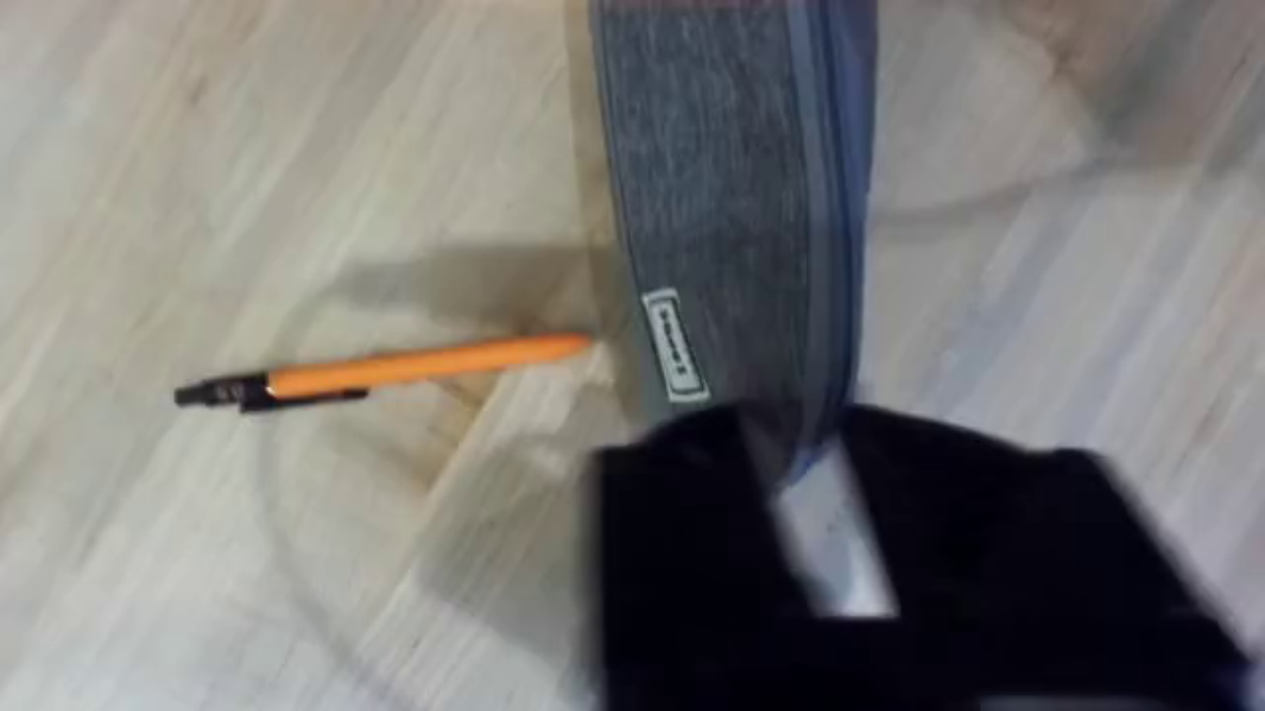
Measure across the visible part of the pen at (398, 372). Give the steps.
Real span ≈ 14.5 cm
Edges: (177, 402), (584, 348)
Span in the image = √((584 − 177)² + (402 − 348)²) = 411 px
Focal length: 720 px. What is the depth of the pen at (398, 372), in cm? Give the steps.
Depth = focal length × real span ÷ span in the image = 720 × 14.5 ÷ 411 = 25.4 cm
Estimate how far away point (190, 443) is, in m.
0.260
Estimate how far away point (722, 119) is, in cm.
20.8
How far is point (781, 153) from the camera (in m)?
0.198
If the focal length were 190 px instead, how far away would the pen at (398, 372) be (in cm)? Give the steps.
Depth = focal length × real span ÷ span in the image = 190 × 14.5 ÷ 411 = 6.7 cm
